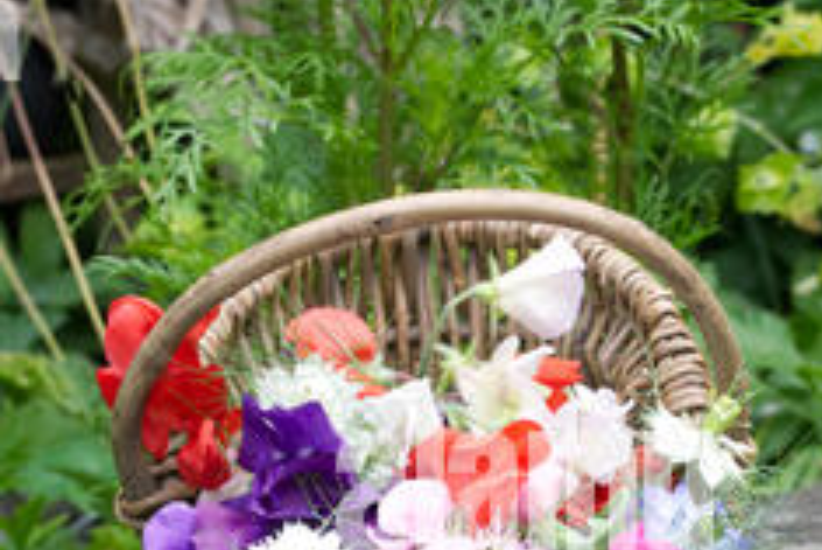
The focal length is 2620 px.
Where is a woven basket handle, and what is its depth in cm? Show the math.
Location: (393, 225)
Opposite edges: (134, 359), (652, 232)
Apparent span = √((652 − 134)² + (359 − 232)²) = 533 px
Physical span ≈ 24.1 cm
Depth = focal length × physical span ÷ apparent span = 2620 × 24.1 ÷ 533 = 118.5 cm
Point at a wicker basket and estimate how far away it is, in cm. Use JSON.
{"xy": [400, 317], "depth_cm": 127.1}
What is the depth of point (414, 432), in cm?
110.0
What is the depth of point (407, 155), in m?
1.51
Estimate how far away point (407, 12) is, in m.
1.48
